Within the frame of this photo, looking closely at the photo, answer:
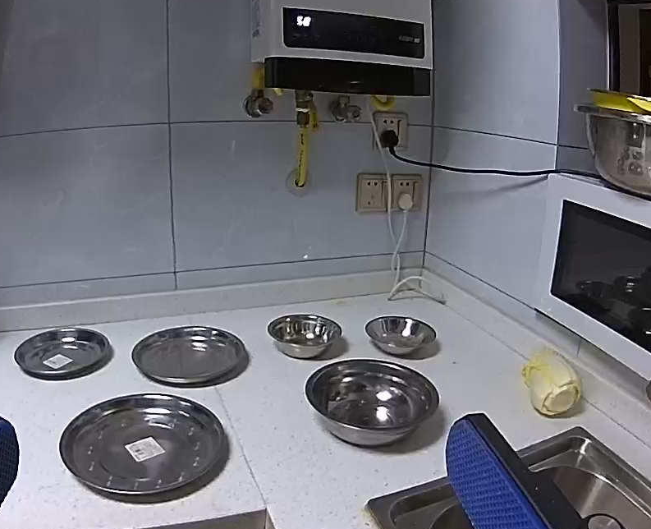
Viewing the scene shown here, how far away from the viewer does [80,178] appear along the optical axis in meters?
0.82

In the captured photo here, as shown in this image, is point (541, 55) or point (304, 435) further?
point (541, 55)

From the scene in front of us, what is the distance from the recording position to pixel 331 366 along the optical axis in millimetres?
713

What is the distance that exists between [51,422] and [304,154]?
2.125 ft

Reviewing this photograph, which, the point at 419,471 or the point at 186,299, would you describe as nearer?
the point at 419,471

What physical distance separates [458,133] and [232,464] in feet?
2.62

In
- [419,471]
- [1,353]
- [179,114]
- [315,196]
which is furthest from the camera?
[315,196]

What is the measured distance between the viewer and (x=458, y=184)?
1.05 metres

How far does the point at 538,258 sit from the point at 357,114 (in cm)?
45.5

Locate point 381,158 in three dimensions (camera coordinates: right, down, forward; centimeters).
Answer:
(12.4, -22.7, 106.6)

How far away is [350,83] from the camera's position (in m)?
0.84

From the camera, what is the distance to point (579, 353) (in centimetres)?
76.3

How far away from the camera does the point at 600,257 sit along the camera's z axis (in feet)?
2.24

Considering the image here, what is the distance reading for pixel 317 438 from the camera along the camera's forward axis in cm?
62.7

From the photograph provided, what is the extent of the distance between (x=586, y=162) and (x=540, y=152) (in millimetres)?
94

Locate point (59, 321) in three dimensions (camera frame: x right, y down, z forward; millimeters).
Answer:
(-506, 110, 865)

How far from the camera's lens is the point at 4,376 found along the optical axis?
67.0cm

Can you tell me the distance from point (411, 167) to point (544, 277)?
0.42m

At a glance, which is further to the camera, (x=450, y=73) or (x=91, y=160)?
(x=450, y=73)

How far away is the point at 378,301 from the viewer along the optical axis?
1101mm

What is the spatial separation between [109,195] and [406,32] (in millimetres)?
627

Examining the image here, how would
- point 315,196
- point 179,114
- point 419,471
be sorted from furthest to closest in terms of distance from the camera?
point 315,196 → point 179,114 → point 419,471

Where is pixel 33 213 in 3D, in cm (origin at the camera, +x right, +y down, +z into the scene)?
(-52.7, -9.6, 80.3)
